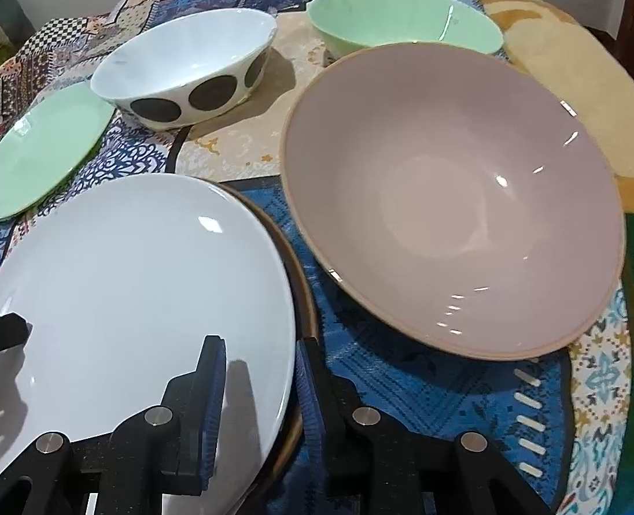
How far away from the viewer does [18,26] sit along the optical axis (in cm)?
90.3

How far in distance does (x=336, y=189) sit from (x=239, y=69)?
106 mm

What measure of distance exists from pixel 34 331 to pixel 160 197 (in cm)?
10.6

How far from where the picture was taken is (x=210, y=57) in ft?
0.857

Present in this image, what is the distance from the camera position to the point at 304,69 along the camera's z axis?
0.247 meters

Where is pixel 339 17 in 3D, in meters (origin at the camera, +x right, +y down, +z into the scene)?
(0.026, -0.193, 0.243)

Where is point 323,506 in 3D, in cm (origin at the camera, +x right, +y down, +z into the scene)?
(0.7, 9.2, 11.0)

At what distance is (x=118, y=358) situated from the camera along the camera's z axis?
0.142 meters

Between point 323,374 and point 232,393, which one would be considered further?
point 232,393

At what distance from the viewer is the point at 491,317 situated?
13.1 centimetres

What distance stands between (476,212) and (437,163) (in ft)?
0.118

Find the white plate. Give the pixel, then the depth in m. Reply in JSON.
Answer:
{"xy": [137, 296], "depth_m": 0.155}

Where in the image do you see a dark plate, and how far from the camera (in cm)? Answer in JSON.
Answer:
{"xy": [304, 284], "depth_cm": 14.2}

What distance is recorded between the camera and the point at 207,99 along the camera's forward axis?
20.1 centimetres

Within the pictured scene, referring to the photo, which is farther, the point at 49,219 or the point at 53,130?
the point at 53,130

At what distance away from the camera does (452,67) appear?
16.3 centimetres

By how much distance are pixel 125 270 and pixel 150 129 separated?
0.118 metres

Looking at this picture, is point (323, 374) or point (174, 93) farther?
point (174, 93)

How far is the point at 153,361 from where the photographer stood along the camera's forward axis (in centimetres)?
13.9
